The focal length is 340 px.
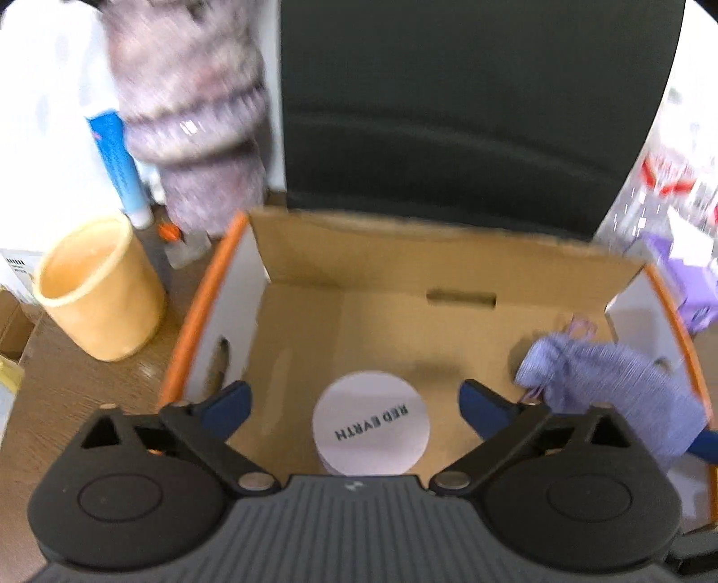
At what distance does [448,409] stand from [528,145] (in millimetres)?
180

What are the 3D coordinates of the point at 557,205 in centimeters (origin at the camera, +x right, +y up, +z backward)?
(14.8, 7.1, -20.7)

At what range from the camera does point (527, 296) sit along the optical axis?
0.822 ft

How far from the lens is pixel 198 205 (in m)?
0.27

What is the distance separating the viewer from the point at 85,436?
0.204 ft

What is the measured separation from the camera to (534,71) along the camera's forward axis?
0.14 m

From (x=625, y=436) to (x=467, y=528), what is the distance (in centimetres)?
5.8

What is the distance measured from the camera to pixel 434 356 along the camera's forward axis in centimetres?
22.8

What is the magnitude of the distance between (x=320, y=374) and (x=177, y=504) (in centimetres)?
17.0

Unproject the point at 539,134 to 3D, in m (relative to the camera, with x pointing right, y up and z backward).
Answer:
(0.117, 0.107, -0.171)

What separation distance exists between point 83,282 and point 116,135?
0.464 ft

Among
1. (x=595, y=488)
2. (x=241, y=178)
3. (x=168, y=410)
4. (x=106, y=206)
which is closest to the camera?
(x=595, y=488)

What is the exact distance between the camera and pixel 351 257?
0.23 meters

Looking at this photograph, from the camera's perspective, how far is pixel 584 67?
0.415 feet

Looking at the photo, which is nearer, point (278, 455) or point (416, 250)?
point (278, 455)

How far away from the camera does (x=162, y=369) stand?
213 mm

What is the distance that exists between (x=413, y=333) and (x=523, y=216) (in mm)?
120

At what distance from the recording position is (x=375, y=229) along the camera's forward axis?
8.30 inches

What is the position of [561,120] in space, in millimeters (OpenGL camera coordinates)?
(130, 114, -159)

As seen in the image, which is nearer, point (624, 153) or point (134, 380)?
point (624, 153)

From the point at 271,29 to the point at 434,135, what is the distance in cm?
19.0

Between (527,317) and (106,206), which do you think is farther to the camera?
(106,206)

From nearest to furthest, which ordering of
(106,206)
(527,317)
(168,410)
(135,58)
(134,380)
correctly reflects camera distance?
(168,410)
(135,58)
(134,380)
(527,317)
(106,206)
